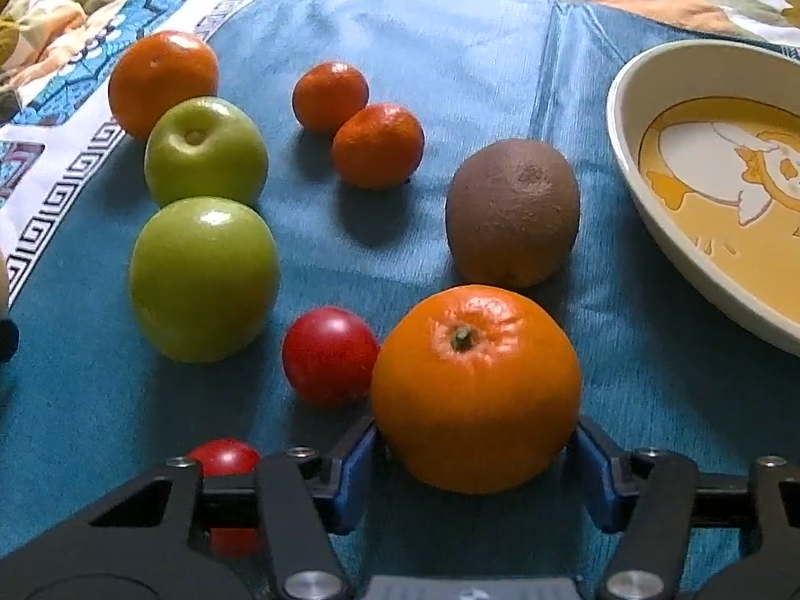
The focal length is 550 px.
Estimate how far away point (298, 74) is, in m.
0.28
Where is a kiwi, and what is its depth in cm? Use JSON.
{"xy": [513, 213], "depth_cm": 18.3}
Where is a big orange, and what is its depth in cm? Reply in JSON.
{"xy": [476, 382], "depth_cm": 12.0}
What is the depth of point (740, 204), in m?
0.23
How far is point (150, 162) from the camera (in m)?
0.19
